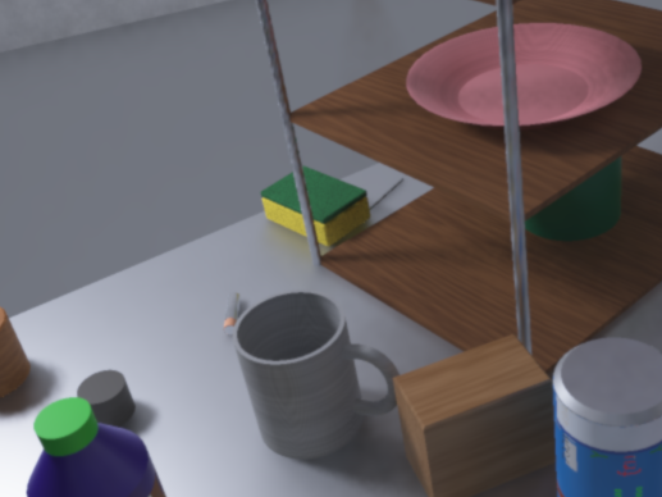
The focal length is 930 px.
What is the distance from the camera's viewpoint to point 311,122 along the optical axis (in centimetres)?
72.2

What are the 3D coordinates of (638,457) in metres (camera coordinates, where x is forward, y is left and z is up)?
(0.474, -0.159, -0.108)

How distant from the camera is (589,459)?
1.587 feet

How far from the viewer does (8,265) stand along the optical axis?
2.33 m

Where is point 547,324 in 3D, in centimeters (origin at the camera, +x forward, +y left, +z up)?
(69.9, -16.4, -5.8)

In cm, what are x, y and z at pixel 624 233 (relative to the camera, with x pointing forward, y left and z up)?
(77.5, -24.8, 1.2)

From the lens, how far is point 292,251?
0.84m

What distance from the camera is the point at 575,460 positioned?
493mm

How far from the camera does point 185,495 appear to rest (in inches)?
24.85

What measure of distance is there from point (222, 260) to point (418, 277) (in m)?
0.19

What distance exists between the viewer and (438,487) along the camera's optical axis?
571mm

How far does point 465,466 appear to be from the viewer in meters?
0.57

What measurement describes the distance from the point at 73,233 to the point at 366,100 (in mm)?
1795

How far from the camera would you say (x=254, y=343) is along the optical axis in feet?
2.14
